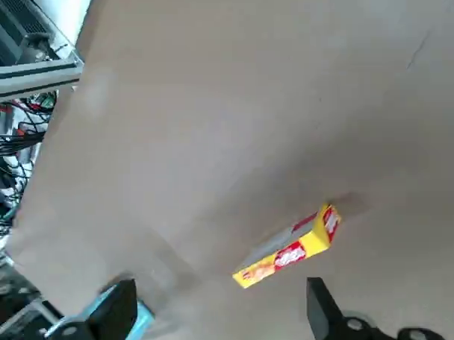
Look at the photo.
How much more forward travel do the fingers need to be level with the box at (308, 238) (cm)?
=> 26.1 cm.
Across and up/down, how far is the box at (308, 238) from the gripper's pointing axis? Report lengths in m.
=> Aligning the claw with the box at (308, 238) in the tool frame takes 0.107 m right and 0.060 m down.
